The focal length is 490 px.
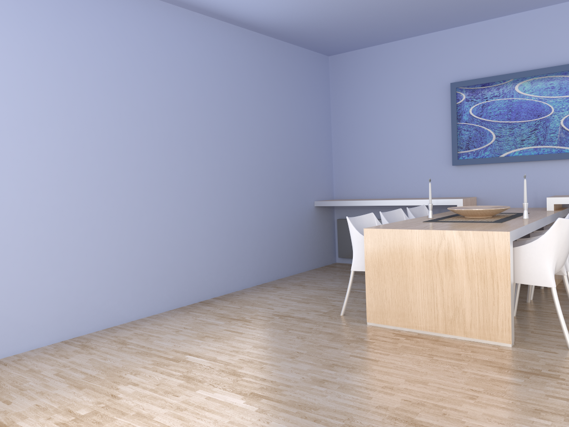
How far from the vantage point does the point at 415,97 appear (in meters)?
5.72

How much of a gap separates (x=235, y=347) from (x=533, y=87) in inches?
153

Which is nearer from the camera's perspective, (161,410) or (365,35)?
(161,410)

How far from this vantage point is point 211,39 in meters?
4.75

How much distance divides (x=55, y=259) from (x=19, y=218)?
0.39 metres

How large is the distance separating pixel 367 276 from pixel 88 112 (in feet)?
7.98

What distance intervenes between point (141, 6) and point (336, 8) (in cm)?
177

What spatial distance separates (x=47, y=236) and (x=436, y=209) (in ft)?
13.3

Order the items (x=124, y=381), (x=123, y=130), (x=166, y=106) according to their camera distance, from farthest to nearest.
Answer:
(x=166, y=106) → (x=123, y=130) → (x=124, y=381)

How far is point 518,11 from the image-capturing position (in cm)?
495

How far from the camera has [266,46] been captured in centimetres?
540

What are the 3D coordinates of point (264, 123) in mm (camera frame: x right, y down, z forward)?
(-221, -977, 5364)

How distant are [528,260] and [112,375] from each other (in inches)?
103

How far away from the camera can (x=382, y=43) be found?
588cm

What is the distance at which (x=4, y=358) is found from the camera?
324cm

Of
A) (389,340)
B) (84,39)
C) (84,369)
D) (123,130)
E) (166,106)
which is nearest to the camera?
(84,369)

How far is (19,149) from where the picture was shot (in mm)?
3332

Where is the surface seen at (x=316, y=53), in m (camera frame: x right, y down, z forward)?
(0.40, -2.01, 6.17)

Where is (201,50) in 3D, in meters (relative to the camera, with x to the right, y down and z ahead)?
(-0.78, -1.53, 4.64)

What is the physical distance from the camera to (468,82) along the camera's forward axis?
5275 millimetres

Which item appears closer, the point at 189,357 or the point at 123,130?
the point at 189,357

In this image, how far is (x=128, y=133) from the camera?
13.1 feet

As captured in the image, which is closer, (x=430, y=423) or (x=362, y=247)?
(x=430, y=423)
